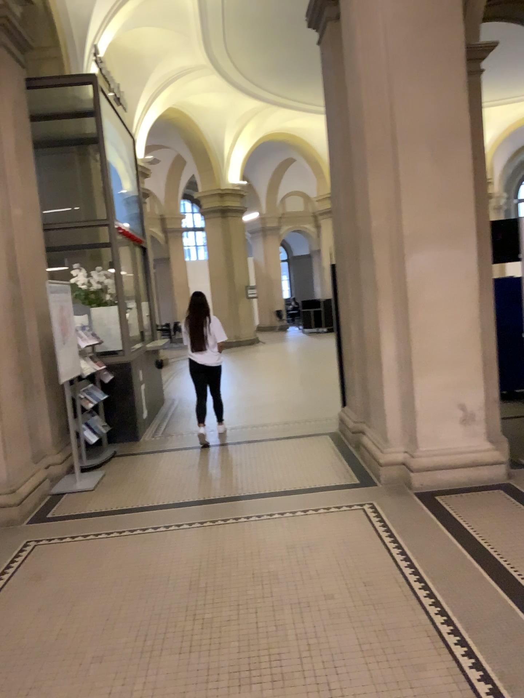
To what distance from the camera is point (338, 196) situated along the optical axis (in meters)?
4.85

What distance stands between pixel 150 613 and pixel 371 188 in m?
3.26

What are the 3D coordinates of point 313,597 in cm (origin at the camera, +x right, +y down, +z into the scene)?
(26, 126, 294)

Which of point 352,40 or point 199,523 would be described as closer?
point 199,523

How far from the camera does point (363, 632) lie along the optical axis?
2.61 meters

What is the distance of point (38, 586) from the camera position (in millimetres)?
3324

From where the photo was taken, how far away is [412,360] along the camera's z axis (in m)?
4.38

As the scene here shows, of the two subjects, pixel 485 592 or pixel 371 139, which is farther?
pixel 371 139

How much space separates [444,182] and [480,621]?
2.93m

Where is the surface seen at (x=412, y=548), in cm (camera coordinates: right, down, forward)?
(86, 116, 337)

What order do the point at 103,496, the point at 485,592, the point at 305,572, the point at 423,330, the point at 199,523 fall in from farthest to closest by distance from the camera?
the point at 103,496
the point at 423,330
the point at 199,523
the point at 305,572
the point at 485,592

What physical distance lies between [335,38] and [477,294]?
7.58ft

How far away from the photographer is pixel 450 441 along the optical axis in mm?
4391

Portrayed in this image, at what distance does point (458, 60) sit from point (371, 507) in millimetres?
3212

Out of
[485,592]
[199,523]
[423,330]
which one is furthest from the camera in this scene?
[423,330]

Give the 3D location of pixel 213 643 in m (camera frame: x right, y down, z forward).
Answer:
(-0.23, 1.34, 2.63)

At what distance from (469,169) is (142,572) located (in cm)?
352

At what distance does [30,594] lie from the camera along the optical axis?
3236 mm

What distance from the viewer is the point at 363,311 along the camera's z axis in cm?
474

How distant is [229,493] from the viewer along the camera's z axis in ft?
14.9

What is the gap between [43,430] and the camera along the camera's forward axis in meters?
4.98

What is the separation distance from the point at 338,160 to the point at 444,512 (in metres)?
2.81
